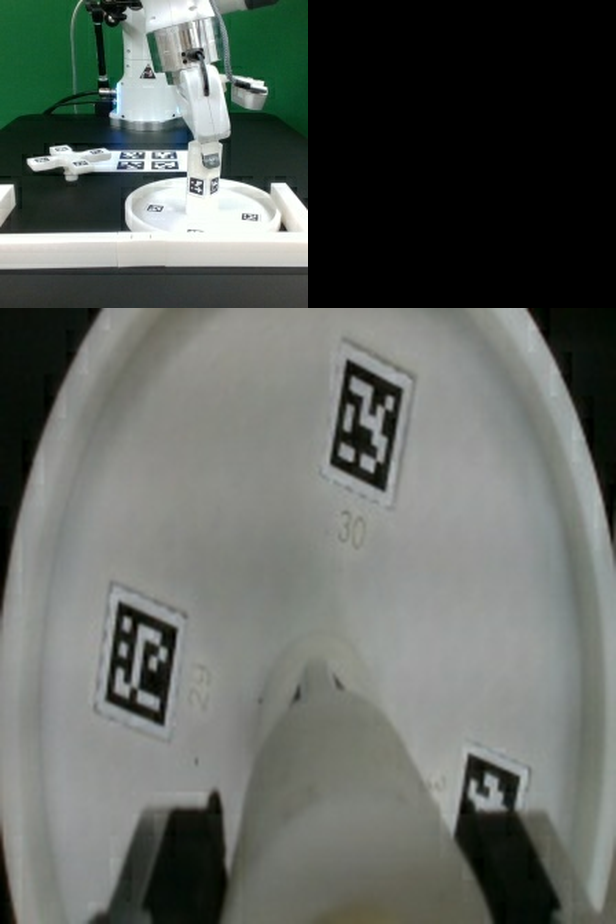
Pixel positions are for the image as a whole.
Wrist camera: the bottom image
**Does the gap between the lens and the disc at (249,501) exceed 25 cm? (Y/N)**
N.

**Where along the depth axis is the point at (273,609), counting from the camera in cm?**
15.2 cm.

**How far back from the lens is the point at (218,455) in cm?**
14.7 cm.

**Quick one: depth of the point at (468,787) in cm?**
16.0 cm.

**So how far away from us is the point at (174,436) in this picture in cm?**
14.6 cm.

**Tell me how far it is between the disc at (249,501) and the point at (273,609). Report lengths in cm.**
2.3 cm.

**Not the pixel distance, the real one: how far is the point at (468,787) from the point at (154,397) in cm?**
13.5 cm.

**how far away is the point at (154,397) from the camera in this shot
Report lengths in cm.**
14.4 cm.

